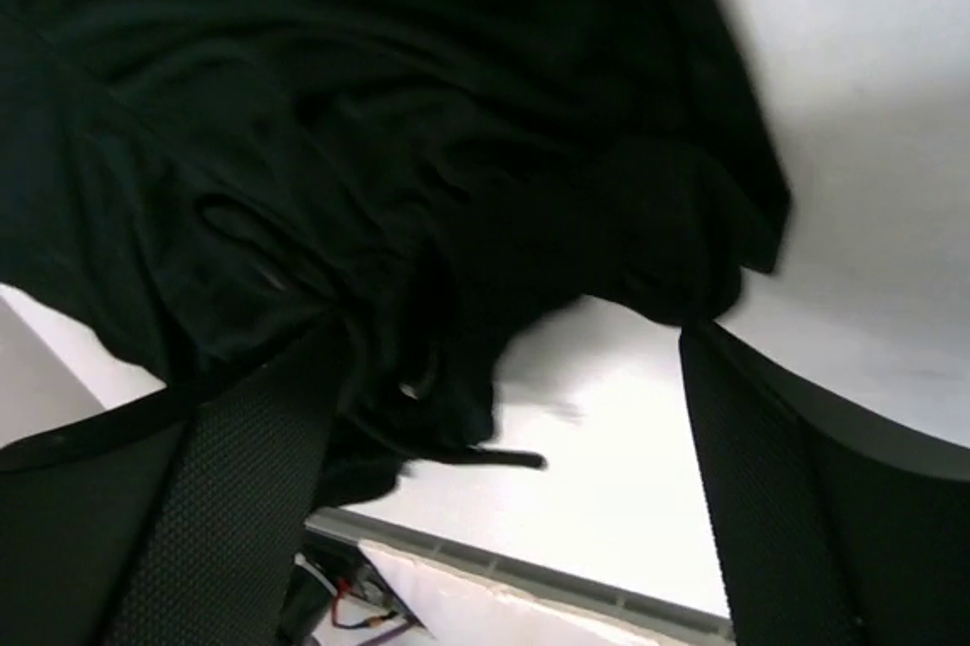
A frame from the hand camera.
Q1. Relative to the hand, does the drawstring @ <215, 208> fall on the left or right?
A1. Pretty sure it's left.

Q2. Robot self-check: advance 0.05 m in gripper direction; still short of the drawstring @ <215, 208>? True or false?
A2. true

